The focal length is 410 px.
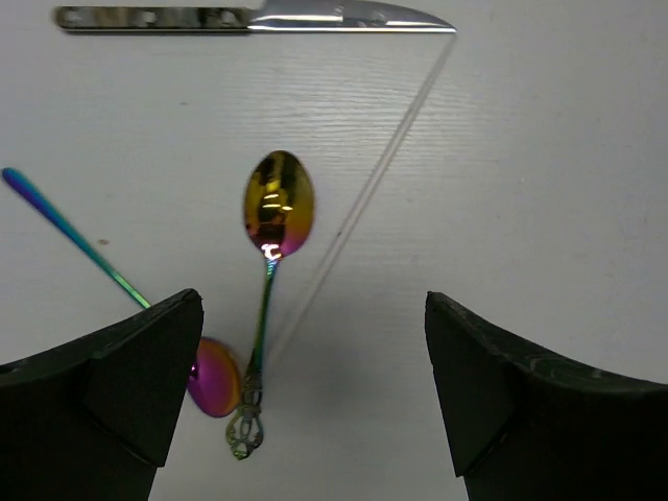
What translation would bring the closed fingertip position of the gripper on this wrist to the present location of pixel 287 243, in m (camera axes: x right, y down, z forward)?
(-0.018, -0.023, 0.095)

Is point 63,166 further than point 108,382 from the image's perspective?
Yes

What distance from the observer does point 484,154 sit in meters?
0.249

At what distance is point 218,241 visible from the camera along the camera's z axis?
260mm

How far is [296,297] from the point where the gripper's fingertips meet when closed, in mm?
116

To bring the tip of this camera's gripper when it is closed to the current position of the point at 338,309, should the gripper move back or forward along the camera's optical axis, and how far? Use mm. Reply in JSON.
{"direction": "forward", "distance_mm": 116}

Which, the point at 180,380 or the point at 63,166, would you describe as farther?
the point at 63,166

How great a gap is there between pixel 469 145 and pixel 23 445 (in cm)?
24.8

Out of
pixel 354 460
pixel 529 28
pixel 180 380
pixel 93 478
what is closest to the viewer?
pixel 93 478

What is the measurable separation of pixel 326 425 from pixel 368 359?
0.055 m

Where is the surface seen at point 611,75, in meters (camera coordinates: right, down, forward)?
(0.170, -0.107, 0.242)

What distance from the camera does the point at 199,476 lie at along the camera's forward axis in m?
0.283

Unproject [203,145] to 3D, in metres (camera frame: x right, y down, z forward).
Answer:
(-0.076, -0.067, 0.252)

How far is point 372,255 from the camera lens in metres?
0.260

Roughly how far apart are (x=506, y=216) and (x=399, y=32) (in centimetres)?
12.9

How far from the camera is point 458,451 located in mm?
111

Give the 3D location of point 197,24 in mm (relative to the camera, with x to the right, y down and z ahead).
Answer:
(-75, -135, 238)

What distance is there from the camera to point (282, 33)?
242 mm

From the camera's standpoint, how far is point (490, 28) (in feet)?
0.785

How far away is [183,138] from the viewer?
25.2cm

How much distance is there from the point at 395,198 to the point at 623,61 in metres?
0.157

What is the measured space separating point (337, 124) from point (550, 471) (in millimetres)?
217

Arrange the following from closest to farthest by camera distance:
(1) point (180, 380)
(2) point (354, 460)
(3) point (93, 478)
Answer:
(3) point (93, 478) < (1) point (180, 380) < (2) point (354, 460)

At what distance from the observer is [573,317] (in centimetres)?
26.3

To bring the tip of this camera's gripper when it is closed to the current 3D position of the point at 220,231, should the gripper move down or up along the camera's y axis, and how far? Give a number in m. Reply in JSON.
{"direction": "up", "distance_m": 0.031}

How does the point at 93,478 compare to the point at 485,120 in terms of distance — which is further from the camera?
the point at 485,120

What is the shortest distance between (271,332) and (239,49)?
0.176 metres
